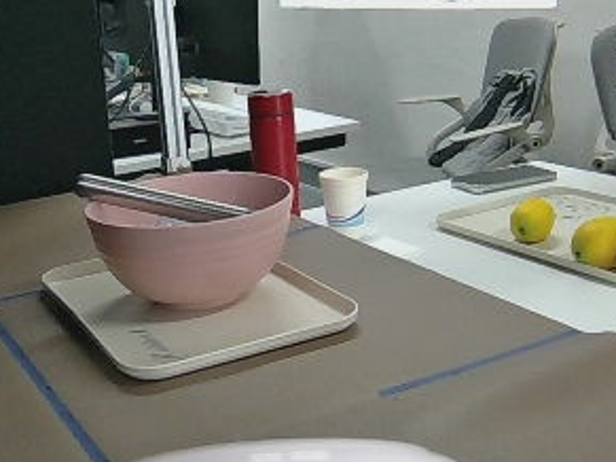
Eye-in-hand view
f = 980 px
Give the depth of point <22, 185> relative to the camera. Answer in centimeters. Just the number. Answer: 138.7
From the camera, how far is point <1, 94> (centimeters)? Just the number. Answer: 134.6
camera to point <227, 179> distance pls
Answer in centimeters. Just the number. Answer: 98.8
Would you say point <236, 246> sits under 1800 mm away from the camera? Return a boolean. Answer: True
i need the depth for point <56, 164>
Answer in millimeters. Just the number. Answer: 1410
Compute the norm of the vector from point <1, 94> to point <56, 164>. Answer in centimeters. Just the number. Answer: 13.1
